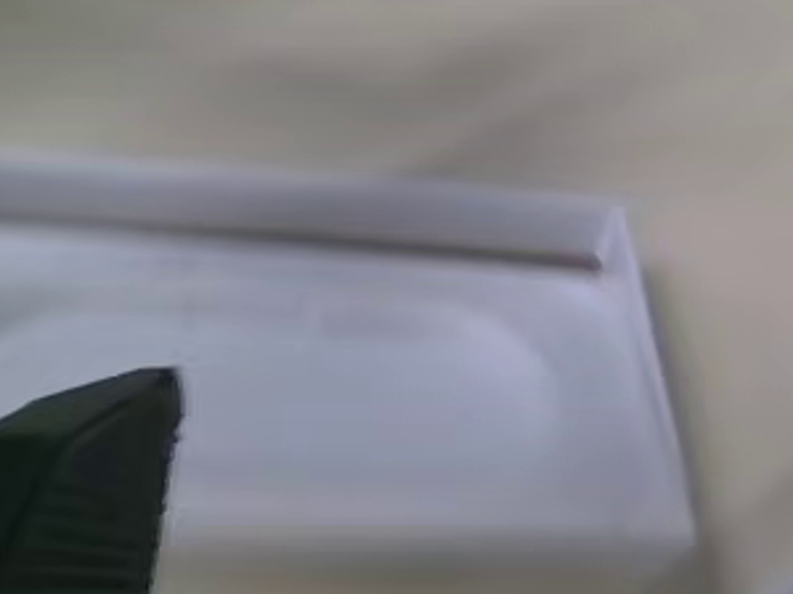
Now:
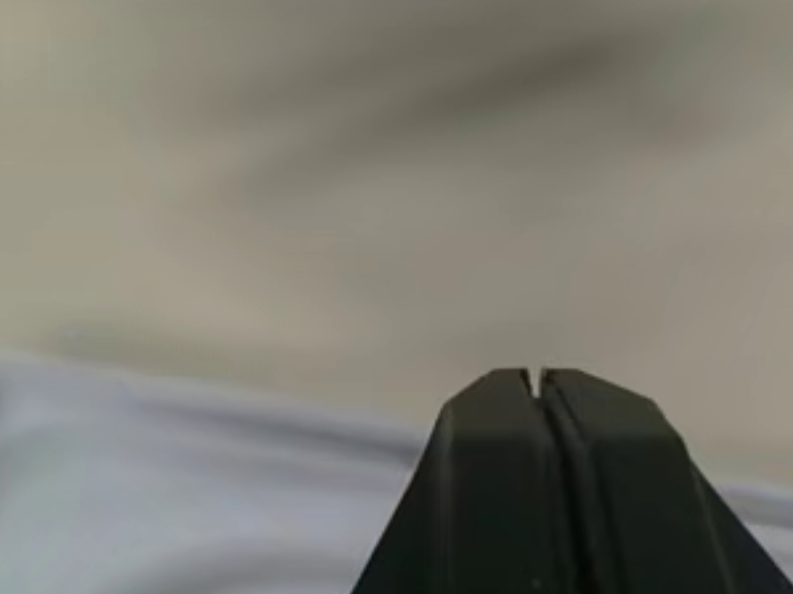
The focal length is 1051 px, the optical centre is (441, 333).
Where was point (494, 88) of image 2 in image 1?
[184, 70]
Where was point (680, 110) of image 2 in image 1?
[316, 73]
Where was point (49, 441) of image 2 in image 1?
out of view
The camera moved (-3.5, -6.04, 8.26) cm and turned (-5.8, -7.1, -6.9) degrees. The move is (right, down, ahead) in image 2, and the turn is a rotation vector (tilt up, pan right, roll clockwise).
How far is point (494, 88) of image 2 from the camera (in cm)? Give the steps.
In image 1: (184, 70)
Lens distortion: small
With the camera's turn undone = (184, 70) rotated by (5.8, 7.1, 6.9) degrees = (352, -61)
Parallax in y = -61 - 88 = -149 px
Pixels from centre = -61 - 333 = -394 px
Depth = (focal length * move down - pixels from centre * move ahead) / parallax = (1051 * (-6.04) - (-394) * 8.26) / (-149) = (-6348.04 - (-3254.44)) / (-149) = -3093.6 / (-149) = 20.8 cm
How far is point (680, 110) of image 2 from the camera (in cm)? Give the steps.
In image 1: (316, 73)
Lens distortion: small
With the camera's turn undone = (316, 73) rotated by (5.8, 7.1, 6.9) degrees = (484, -47)
Parallax in x = 484 - 680 = -196 px
Pixels from centre = 484 - 441 = 43 px
Depth = (focal length * move right - pixels from centre * move ahead) / parallax = (1051 * (-3.5) - 43 * 8.26) / (-196) = (-3678.5 - 355.18) / (-196) = -4033.68 / (-196) = 20.6 cm
